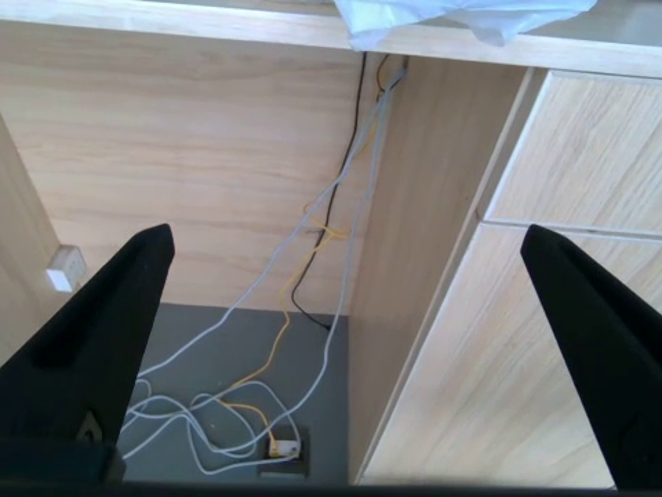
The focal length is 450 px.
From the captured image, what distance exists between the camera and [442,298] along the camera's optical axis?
439mm

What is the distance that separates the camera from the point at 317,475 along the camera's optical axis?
997 mm

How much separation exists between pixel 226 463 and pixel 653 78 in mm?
1007

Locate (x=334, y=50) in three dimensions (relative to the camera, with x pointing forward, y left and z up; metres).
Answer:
(0.768, -0.006, 0.324)

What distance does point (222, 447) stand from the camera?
1016 mm

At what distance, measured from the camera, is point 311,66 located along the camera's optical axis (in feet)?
2.581

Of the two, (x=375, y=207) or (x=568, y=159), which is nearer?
(x=568, y=159)

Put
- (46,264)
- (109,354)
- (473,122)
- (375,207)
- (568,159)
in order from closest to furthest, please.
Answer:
1. (109,354)
2. (568,159)
3. (473,122)
4. (375,207)
5. (46,264)

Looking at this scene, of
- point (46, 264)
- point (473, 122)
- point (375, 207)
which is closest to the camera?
point (473, 122)

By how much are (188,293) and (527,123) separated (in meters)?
1.068

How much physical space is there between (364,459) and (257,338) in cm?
49.6

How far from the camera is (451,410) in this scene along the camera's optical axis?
59.6cm

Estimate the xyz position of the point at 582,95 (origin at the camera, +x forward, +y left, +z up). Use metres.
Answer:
(0.285, -0.152, 0.092)

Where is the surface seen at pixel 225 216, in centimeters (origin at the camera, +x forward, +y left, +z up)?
(102.7, 23.4, 7.0)

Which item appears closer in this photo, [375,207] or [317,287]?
[375,207]

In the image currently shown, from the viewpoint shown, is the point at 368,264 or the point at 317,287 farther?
the point at 317,287

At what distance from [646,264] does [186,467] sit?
0.952 m

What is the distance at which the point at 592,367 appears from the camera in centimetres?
9.9

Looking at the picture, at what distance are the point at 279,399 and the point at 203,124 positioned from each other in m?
0.639

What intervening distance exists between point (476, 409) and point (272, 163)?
585 mm

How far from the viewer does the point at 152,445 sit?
1.016 m

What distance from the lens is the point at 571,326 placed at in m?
0.108

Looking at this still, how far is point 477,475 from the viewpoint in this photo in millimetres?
764
